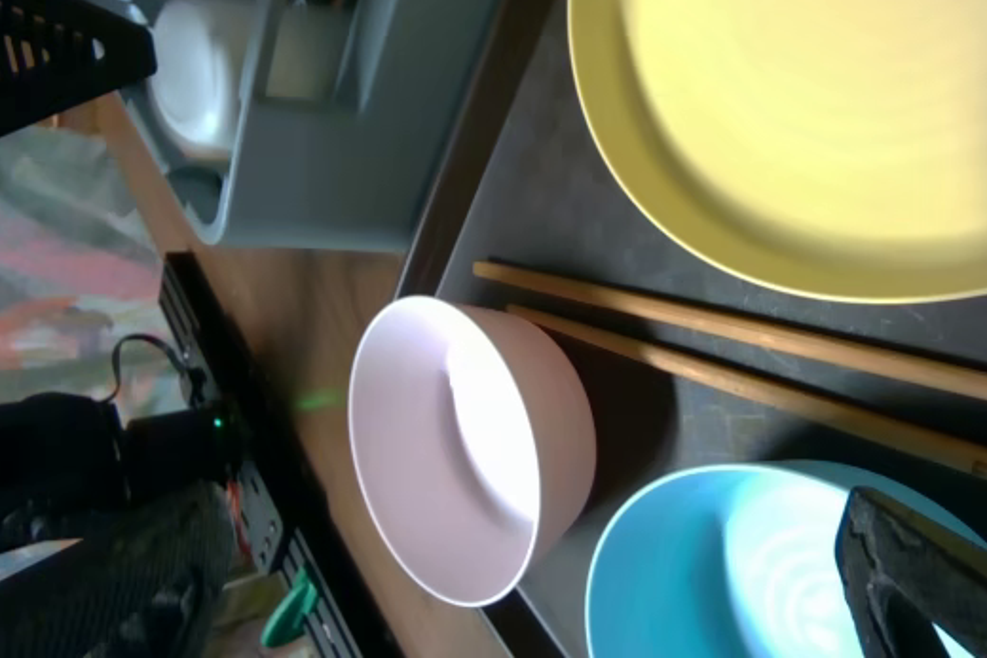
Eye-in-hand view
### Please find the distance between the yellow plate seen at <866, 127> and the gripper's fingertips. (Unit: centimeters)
14.1

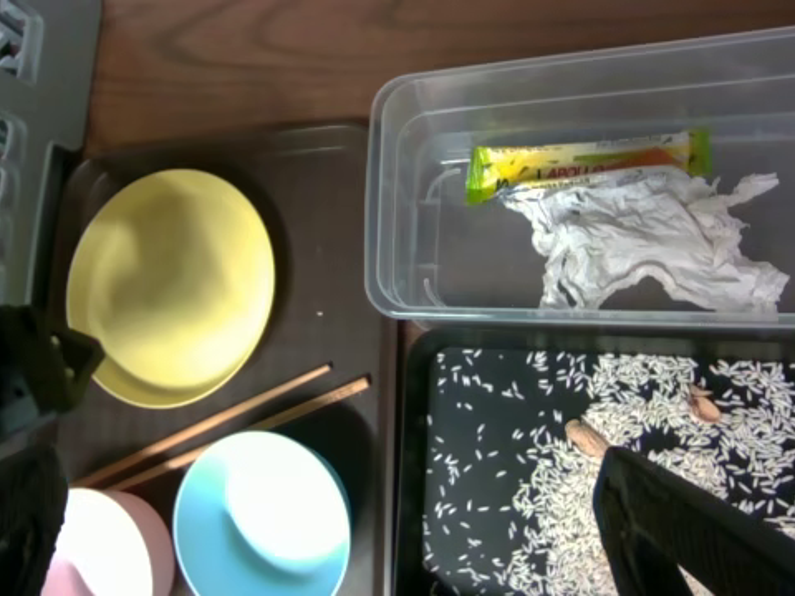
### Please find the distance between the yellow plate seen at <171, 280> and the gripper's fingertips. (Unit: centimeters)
36.1

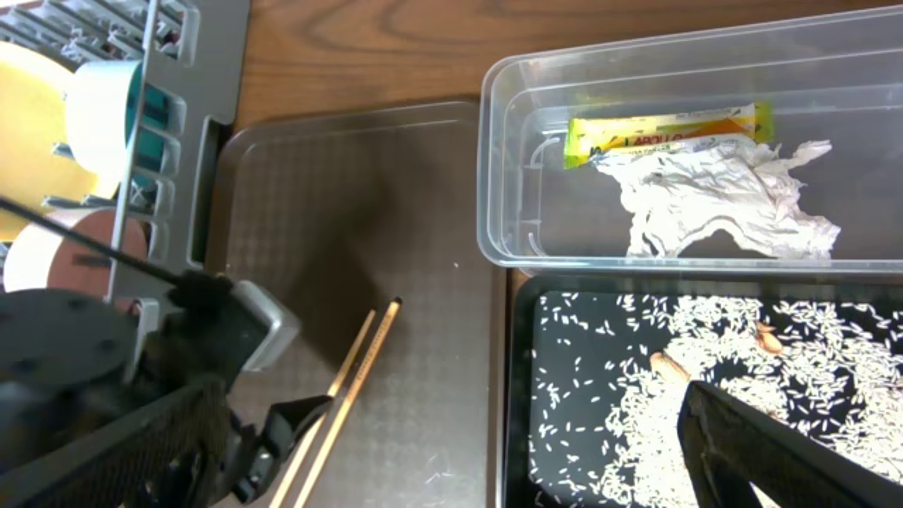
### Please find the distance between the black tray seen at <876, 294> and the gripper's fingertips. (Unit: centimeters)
33.6

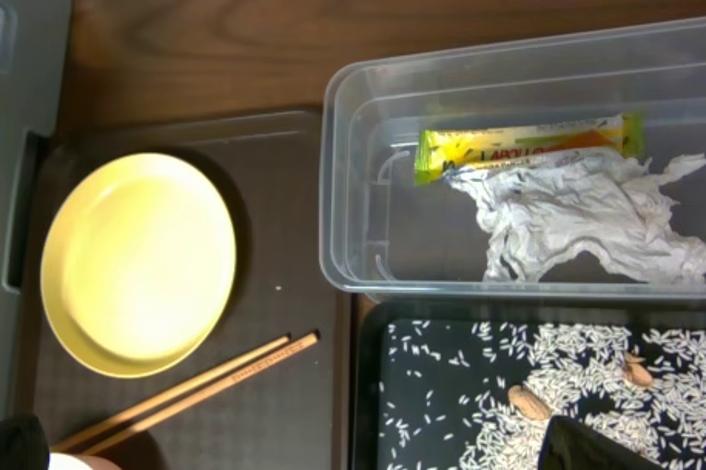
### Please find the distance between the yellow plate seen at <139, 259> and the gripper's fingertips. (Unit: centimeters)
35.6

